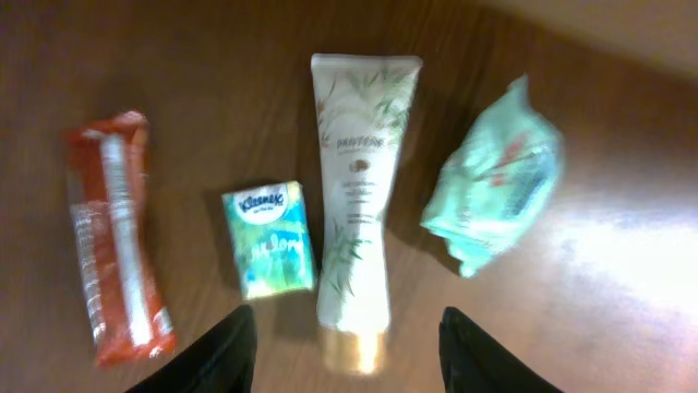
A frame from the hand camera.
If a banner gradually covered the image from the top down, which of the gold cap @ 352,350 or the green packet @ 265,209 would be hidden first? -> The green packet.
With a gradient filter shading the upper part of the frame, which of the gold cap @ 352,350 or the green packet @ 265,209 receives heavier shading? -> The green packet.
